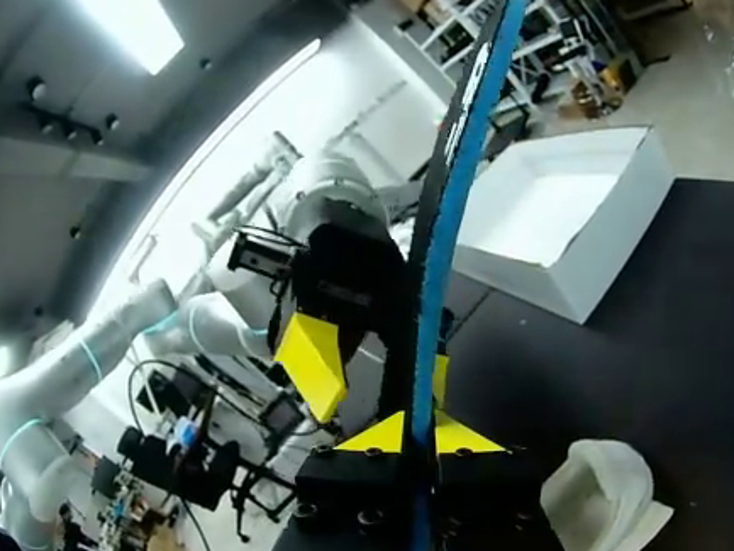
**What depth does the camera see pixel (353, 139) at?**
around 386.4 cm

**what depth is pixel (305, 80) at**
around 431.2 cm

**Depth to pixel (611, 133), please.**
around 42.7 cm

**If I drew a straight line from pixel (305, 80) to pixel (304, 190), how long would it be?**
around 483.6 cm

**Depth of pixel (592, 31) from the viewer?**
around 221.9 cm

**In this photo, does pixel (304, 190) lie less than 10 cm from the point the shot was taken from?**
no

